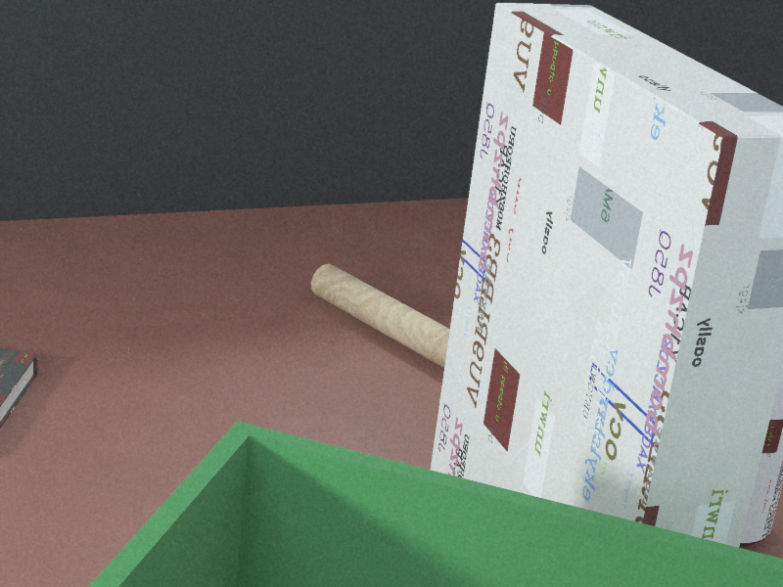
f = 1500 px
Question: Ranking point x=53, y=28 and point x=667, y=52 by distance from the camera, which comes out farther? Answer in a sentence.
Answer: Of point x=53, y=28 and point x=667, y=52, the more remote from the camera is point x=53, y=28.

Question: is point x=677, y=472 nearer to camera compared to point x=267, y=391
(yes/no)
Answer: Yes

Question: I'm trying to figure out if point x=281, y=500 or point x=189, y=237 is closer to the camera. Which? Answer in a sentence.
Answer: For point x=281, y=500 versus point x=189, y=237, closer to the camera is point x=281, y=500.

Question: Estimate depth: point x=491, y=168. (in cm) Answer in a sentence.
Answer: Looking through the camera, point x=491, y=168 is about 74.1 cm away.

